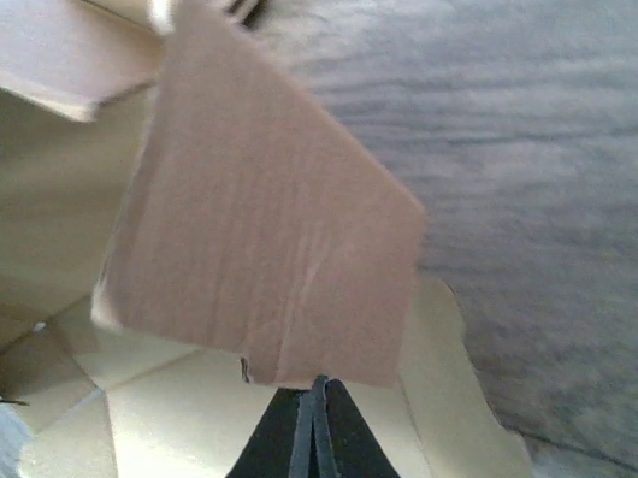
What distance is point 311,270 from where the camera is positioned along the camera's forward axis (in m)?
0.087

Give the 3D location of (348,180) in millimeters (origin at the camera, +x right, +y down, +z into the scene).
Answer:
(6, -12, 95)

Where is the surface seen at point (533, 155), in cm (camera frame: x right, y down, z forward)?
(7.9, -3.1, 17.5)

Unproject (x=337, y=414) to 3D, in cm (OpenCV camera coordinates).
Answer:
(0.3, 2.8, 7.4)

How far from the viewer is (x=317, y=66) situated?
255 millimetres

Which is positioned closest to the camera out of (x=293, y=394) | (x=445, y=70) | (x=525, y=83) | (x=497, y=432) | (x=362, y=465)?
(x=362, y=465)

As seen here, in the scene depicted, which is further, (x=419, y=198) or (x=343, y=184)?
(x=419, y=198)

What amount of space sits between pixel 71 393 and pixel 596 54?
31.0 centimetres

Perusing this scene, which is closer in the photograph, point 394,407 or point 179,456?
point 394,407

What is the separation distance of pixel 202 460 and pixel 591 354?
0.558ft

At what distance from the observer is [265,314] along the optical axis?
0.077 meters

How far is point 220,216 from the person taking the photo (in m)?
0.068

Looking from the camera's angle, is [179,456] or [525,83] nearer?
[525,83]

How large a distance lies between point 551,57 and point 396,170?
7.3cm

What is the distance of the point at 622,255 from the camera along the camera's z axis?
0.150 metres

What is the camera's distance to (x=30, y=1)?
9.0 cm

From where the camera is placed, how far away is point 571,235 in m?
0.160

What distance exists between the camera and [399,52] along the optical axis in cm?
22.5

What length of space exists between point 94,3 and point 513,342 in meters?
0.155

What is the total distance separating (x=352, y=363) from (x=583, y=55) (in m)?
0.149

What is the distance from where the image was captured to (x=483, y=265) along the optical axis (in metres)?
0.174

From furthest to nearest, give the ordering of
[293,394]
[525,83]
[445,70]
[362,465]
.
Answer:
[445,70]
[525,83]
[293,394]
[362,465]

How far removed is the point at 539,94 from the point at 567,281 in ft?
0.238
